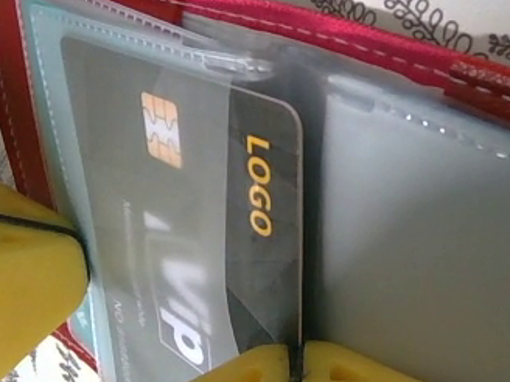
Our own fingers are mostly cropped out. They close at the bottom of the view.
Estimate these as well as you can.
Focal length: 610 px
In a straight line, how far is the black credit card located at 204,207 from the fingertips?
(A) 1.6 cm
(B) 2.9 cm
(B)
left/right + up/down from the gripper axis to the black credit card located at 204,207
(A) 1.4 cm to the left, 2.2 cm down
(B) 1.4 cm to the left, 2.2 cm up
(B)
